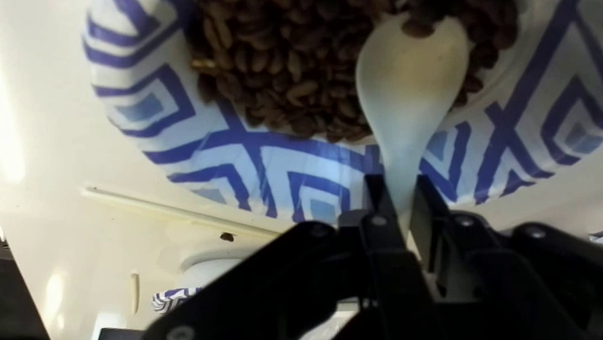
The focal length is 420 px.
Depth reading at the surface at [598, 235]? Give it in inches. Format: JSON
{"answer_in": 11.2}

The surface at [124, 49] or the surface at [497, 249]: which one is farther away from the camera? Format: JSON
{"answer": "surface at [124, 49]"}

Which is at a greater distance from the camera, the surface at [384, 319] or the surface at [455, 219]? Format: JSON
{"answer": "surface at [455, 219]"}

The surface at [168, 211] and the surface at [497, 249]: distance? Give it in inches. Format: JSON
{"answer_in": 8.6}

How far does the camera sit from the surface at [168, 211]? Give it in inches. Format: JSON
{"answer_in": 10.9}

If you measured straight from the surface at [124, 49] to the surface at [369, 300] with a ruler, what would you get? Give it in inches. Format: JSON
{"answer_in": 3.8}

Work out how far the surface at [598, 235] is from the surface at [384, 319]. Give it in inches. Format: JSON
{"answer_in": 11.0}

